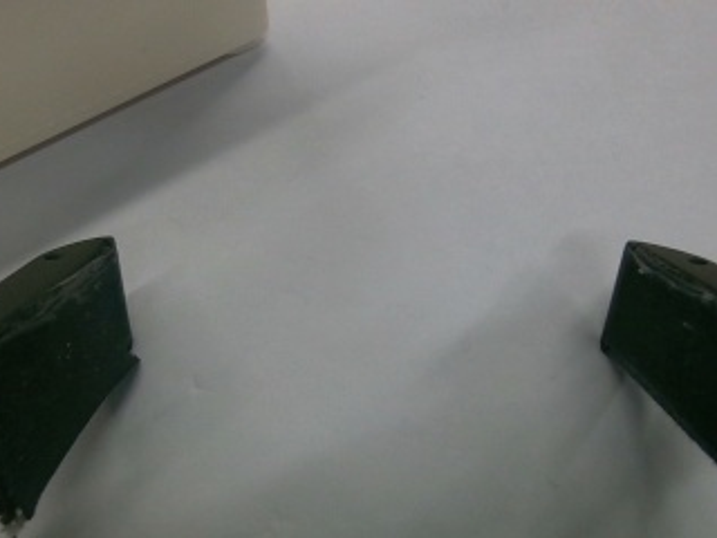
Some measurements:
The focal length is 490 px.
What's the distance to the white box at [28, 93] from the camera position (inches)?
3.9
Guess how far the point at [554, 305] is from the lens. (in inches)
4.1
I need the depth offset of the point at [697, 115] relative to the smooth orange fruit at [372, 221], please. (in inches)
smooth orange fruit not visible
